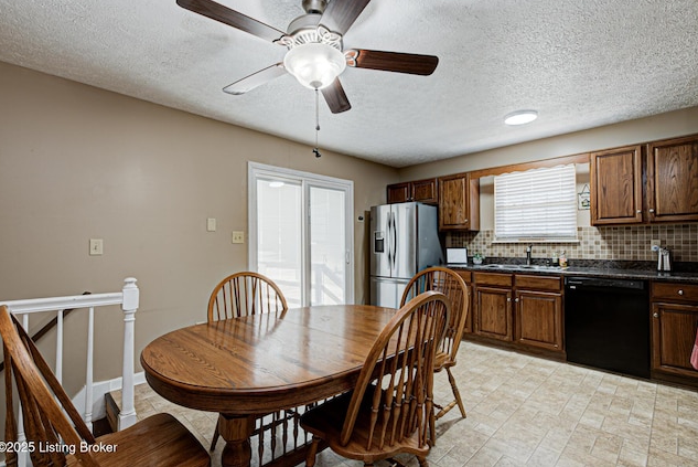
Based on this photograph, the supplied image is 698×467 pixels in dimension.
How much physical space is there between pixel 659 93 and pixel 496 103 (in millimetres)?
1216

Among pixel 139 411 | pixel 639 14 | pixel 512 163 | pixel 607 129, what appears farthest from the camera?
pixel 512 163

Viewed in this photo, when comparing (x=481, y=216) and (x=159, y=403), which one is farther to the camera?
(x=481, y=216)

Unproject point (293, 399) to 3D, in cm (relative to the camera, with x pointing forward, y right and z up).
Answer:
(112, -18, -55)

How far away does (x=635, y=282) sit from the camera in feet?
9.37

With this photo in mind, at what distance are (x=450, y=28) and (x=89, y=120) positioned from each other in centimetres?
263

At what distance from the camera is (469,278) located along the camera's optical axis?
12.8 ft

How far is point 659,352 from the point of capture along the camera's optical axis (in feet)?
9.09

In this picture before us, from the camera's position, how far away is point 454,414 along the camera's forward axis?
233cm

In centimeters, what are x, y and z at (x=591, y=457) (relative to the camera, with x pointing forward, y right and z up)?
(186, 133, -123)

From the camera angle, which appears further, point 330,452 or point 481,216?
point 481,216

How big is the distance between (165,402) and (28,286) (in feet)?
4.02

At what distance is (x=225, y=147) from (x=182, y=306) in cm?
155

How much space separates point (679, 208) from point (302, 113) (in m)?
3.41

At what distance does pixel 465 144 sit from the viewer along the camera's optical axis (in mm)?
4046

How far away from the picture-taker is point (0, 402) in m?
2.17

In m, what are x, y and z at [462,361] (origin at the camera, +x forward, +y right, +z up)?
(3.34, 1.12, -1.26)

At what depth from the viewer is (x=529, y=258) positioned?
4.02 meters

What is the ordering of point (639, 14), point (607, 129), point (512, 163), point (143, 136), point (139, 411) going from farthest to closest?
1. point (512, 163)
2. point (607, 129)
3. point (143, 136)
4. point (139, 411)
5. point (639, 14)

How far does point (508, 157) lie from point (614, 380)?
2528 millimetres

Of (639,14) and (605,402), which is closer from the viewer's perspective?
(639,14)

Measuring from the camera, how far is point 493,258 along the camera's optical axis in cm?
436

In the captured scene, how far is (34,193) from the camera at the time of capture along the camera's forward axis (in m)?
2.32
